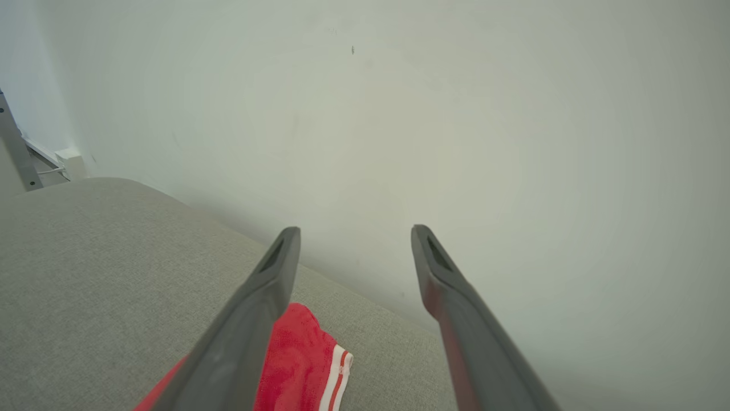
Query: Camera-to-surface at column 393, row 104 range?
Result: From the viewpoint of this photo, the surface at column 393, row 104 is 353 mm away.
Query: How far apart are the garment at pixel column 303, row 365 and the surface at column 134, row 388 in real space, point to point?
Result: The Euclidean distance from the garment at pixel column 303, row 365 to the surface at column 134, row 388 measures 128 mm.
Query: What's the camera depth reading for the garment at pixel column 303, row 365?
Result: From the lens, the garment at pixel column 303, row 365 is about 199 mm away.
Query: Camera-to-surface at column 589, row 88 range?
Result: The camera sees the surface at column 589, row 88 at a depth of 265 mm.
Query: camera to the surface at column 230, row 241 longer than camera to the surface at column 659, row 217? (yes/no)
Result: yes
